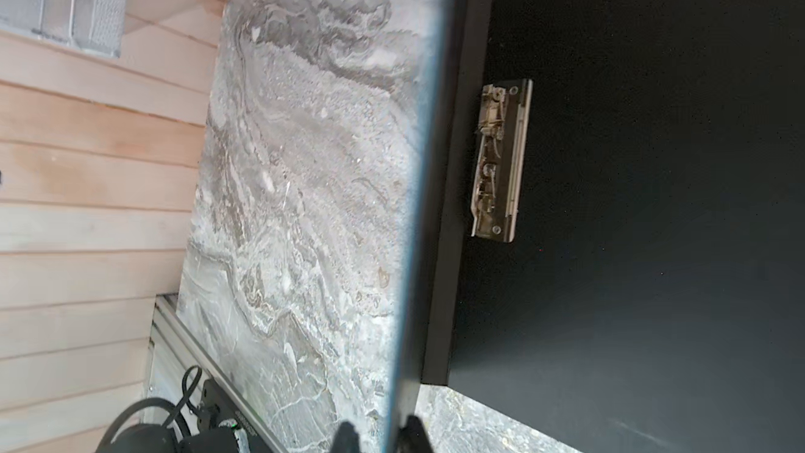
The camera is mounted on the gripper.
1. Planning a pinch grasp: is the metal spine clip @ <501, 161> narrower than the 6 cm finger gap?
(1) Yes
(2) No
1
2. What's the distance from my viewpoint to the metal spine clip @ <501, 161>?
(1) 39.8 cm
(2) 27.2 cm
2
